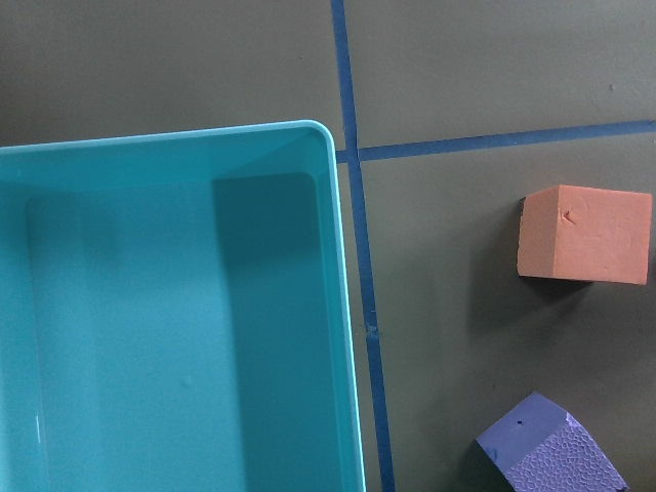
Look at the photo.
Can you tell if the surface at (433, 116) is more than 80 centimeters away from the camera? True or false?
False
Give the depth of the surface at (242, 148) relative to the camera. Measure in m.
Approx. 0.296 meters
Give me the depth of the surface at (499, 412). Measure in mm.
Approx. 374 millimeters
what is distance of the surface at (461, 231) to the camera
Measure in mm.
Approx. 374 millimeters
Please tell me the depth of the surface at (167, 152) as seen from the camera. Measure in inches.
Approx. 11.4 inches
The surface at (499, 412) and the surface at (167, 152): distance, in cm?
Approx. 31.1 centimeters
